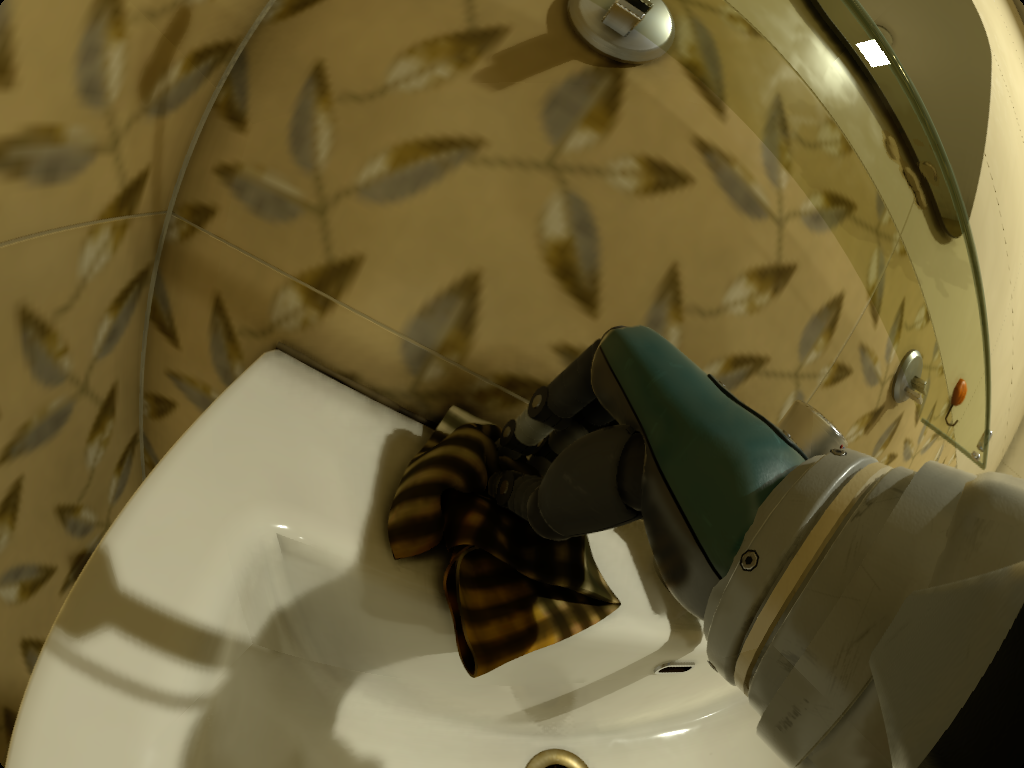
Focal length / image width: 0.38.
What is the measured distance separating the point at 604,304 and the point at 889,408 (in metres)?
0.375

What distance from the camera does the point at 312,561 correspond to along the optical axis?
12.1cm

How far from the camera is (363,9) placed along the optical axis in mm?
126

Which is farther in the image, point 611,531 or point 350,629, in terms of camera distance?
point 611,531

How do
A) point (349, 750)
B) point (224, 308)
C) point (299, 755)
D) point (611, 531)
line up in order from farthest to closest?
point (611, 531) > point (224, 308) > point (349, 750) > point (299, 755)

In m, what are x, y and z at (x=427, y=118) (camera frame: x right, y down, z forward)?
(-0.043, -0.136, 0.161)

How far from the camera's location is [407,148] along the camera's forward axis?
167 mm

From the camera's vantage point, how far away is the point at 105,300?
0.132 metres

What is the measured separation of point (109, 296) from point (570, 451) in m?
0.269

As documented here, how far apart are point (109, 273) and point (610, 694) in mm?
414

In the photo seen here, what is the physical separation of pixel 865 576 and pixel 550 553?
0.129 m

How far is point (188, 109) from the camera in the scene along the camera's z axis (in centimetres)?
12.0

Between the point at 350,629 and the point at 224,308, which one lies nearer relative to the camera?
the point at 350,629

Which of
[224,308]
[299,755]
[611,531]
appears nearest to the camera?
[299,755]

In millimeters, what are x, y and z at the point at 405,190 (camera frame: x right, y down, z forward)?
(-55, -100, 176)

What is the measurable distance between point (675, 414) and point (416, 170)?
170 millimetres

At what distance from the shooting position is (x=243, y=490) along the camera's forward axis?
0.375 feet

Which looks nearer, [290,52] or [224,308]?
[290,52]

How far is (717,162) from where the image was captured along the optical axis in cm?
17.8

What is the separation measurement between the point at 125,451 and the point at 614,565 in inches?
15.14

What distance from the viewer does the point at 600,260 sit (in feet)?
0.657

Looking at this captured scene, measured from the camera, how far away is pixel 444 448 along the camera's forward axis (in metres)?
0.165

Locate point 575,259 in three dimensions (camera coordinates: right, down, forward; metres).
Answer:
(0.034, -0.068, 0.199)
